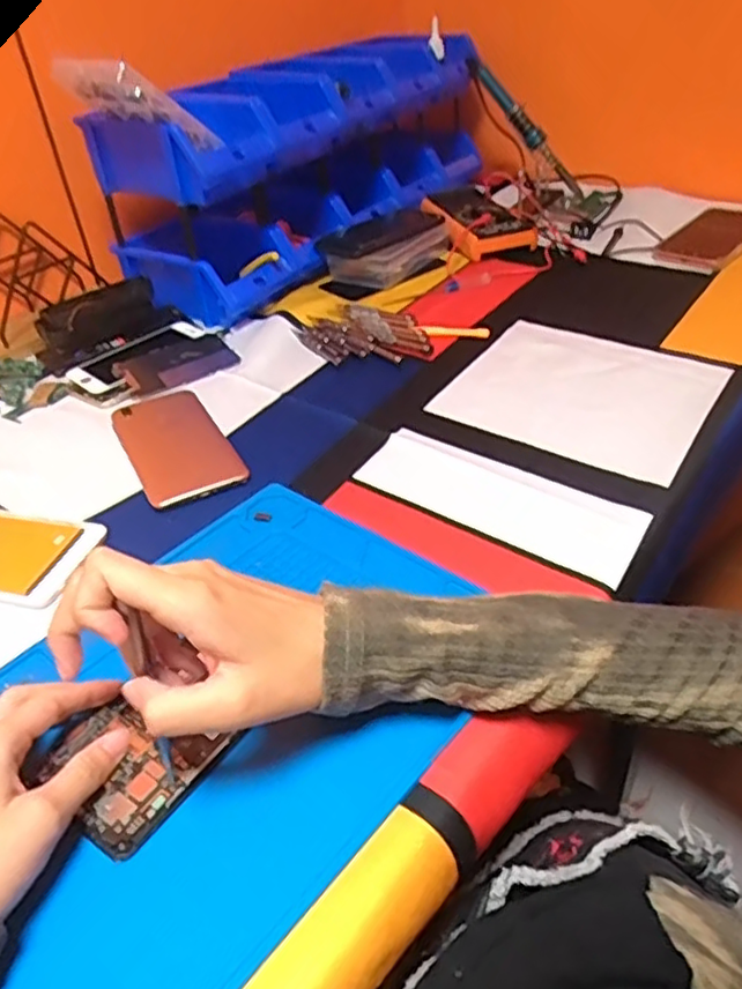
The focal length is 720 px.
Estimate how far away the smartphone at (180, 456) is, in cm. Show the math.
Edges: (154, 397), (202, 496)
Physical span across the view ≈ 8.9 cm
Span in the image = √((202 - 154)² + (496 - 397)²) = 110 px
Depth = focal length × physical span / span in the image = 720 × 8.9 / 110 = 58.3 cm
